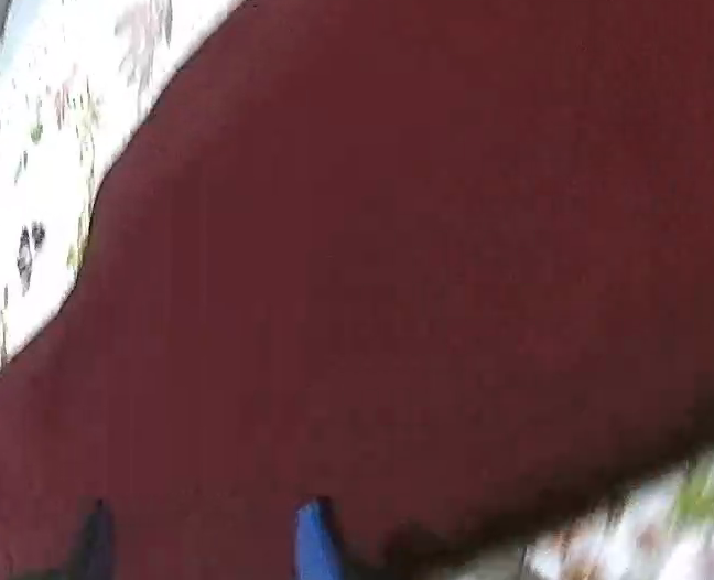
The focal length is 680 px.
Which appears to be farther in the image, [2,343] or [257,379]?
[2,343]

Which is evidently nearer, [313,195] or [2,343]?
[313,195]

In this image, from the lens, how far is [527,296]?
13.3cm

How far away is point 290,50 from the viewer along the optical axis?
0.196 metres

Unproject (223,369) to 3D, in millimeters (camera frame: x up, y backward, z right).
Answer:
(-25, -208, -42)

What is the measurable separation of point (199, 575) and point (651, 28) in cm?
20.6

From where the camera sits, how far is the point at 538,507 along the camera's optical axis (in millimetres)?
128

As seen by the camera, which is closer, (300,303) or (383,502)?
(383,502)

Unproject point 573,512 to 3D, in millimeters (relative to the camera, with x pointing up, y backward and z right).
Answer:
(-42, -124, 44)

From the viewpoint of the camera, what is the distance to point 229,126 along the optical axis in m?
0.218

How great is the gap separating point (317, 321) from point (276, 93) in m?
0.073

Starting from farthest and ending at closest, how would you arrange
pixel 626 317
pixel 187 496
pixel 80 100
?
pixel 80 100
pixel 187 496
pixel 626 317

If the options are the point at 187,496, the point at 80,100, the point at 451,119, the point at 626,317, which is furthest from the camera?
the point at 80,100

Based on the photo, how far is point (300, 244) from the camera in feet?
0.612

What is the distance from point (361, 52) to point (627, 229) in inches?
3.47

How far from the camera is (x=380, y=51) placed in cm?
16.8

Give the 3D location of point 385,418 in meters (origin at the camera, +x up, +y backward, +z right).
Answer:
(-0.030, -0.158, 0.007)

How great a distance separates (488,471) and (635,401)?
0.118 ft

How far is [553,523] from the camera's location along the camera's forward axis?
0.416ft

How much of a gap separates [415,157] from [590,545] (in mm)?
93

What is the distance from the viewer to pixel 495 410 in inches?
5.35

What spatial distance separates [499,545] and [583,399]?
38 millimetres

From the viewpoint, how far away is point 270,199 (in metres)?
0.198
